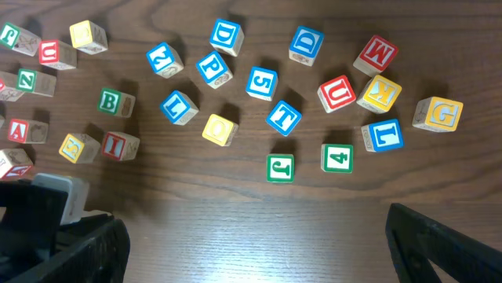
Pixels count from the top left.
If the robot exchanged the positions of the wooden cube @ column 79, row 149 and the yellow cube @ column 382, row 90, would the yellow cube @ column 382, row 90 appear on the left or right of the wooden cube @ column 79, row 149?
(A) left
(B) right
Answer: A
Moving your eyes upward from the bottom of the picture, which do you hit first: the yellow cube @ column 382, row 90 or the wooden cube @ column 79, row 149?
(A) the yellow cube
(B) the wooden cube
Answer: B
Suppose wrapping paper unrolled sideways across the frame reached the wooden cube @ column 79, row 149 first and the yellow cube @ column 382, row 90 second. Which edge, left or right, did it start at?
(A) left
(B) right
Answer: A
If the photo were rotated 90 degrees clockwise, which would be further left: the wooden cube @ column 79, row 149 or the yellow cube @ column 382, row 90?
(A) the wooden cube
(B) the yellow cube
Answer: A
